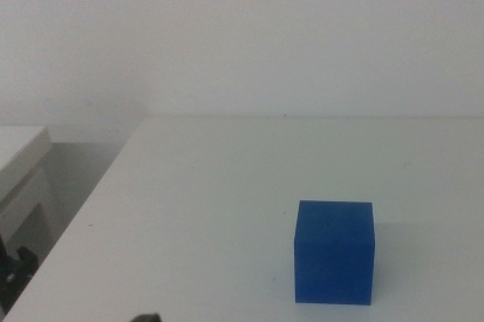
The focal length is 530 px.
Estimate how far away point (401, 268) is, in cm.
38.7
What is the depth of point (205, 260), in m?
0.396
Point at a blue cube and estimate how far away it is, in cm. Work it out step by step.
Location: (333, 245)
Edge pixels: (332, 302), (336, 202)
Size in pixels = sqrt((336 - 332)^2 + (302 - 202)^2) = 100 px
Physical size: about 6.7 cm
Depth = focal length * physical size / size in pixels = 530 * 6.7 / 100 = 35.5 cm
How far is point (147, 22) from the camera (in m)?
0.575
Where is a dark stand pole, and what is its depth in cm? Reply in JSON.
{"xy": [7, 273], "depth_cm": 47.1}
